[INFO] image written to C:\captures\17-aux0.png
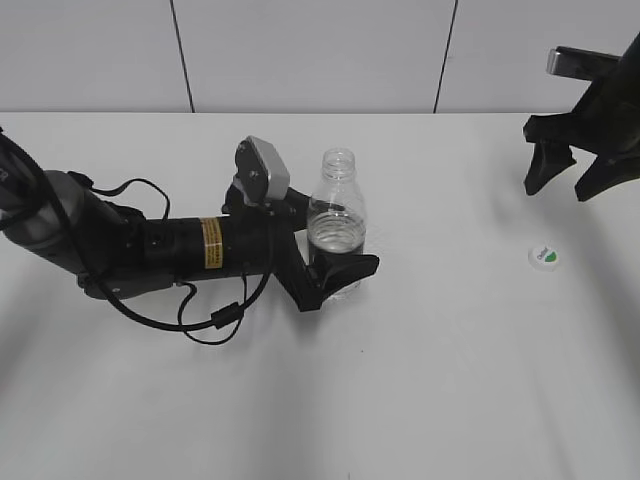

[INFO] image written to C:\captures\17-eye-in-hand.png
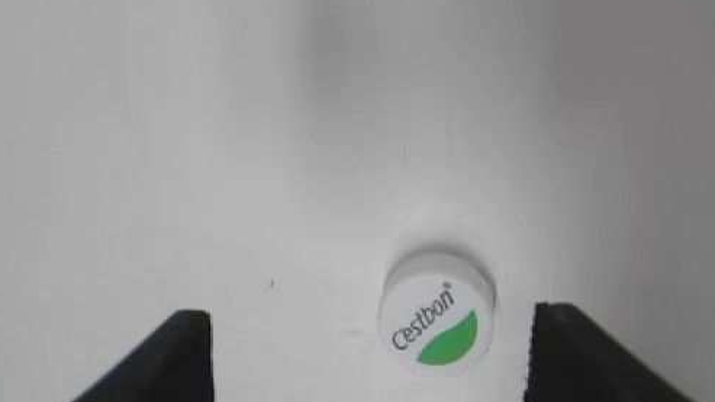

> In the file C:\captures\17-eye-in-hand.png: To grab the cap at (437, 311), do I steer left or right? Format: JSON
{"answer": "right"}
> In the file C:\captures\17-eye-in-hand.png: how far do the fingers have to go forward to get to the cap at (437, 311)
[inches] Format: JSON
{"answer_in": 2.3}
